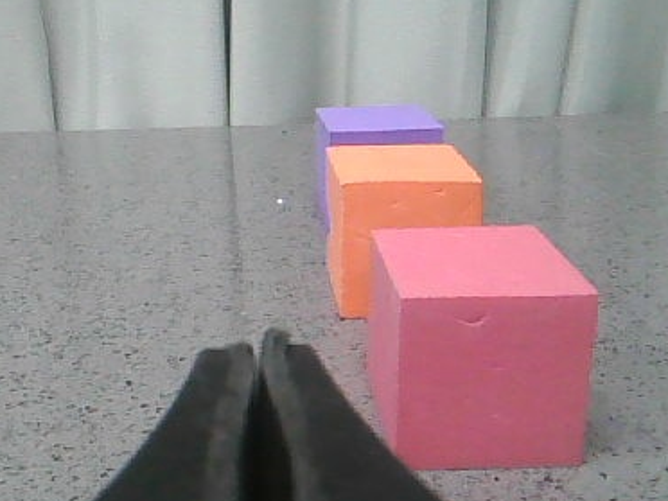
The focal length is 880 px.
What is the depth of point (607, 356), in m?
0.346
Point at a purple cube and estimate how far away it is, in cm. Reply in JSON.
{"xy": [343, 124], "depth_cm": 47.3}
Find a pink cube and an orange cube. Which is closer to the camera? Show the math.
Pink cube: at (482, 316), depth ≈ 26.2 cm
Orange cube: at (383, 185), depth ≈ 36.4 cm
Depths: 26.2 < 36.4
Closer: pink cube
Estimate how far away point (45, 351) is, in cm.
36.0
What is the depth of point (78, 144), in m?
0.682
